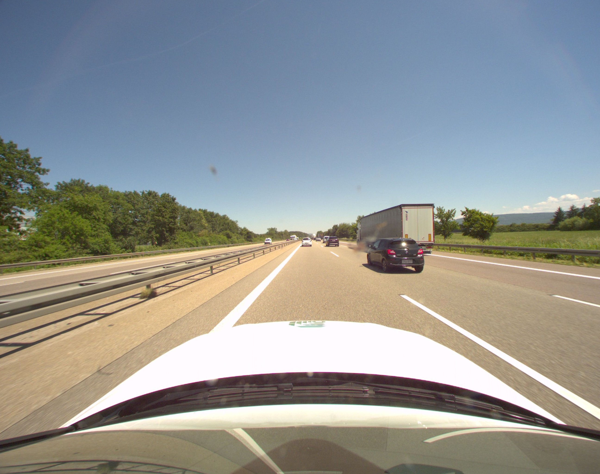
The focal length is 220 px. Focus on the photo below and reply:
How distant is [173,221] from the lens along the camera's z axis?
4079 cm

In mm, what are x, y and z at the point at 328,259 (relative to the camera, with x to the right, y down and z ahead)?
(1667, 1607, 15204)

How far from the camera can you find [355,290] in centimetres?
634

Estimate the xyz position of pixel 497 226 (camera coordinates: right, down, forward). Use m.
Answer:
(21.76, -1.06, 25.30)

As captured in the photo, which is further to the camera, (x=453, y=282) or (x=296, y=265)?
(x=296, y=265)

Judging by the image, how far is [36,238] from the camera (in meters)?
21.7

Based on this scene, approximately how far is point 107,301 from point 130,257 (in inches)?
1221

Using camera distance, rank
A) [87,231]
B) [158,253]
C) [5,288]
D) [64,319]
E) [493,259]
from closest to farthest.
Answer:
[64,319] → [5,288] → [493,259] → [87,231] → [158,253]

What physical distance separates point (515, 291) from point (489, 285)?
718 millimetres

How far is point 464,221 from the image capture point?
26722mm

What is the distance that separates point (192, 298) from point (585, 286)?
11.0 meters

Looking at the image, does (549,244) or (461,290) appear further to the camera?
(549,244)

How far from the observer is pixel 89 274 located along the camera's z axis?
13.0m

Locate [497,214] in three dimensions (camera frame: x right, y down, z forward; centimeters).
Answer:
(2106, -227, 2445)

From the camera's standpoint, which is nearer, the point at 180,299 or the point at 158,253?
the point at 180,299

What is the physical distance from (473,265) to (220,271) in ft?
40.9

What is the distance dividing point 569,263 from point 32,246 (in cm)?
4071

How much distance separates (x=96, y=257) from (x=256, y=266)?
22.5 meters

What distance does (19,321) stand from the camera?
9.86 ft

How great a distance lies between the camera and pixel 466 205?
26615mm

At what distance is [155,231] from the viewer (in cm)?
3829

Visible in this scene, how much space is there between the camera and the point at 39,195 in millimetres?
30710

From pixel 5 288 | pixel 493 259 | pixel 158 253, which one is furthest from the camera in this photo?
pixel 158 253
